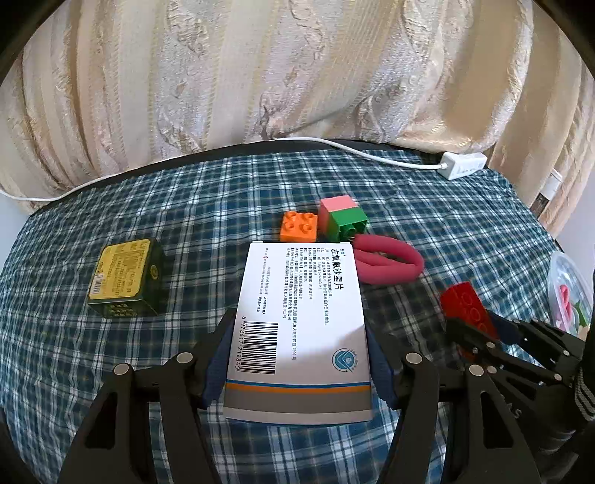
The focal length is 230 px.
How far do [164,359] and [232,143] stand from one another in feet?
1.12

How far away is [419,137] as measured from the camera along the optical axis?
34.4 centimetres

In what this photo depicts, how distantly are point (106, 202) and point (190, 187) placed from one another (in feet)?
0.52

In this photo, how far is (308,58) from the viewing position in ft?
0.81

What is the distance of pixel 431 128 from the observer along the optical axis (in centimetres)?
33.8

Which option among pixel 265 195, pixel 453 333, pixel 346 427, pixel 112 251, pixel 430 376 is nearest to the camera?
pixel 430 376

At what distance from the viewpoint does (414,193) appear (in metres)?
0.29

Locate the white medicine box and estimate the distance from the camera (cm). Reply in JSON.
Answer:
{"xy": [301, 328], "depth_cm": 10.3}

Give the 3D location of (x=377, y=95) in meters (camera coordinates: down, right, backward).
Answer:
(-0.231, 0.117, -0.266)

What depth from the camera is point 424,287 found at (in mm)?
190

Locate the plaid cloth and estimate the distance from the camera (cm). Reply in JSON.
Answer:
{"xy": [222, 208], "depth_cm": 24.6}

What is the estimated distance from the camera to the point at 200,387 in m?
0.06

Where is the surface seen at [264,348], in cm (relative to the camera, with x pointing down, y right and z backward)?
(4.3, -1.5, -9.6)

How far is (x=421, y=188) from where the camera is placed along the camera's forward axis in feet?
0.99

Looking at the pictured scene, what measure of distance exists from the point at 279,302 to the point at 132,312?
0.445 ft

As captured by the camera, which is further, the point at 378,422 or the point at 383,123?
the point at 383,123

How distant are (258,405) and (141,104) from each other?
0.40 metres

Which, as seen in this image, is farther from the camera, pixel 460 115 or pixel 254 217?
pixel 460 115

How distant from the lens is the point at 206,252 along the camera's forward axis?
20.6 centimetres
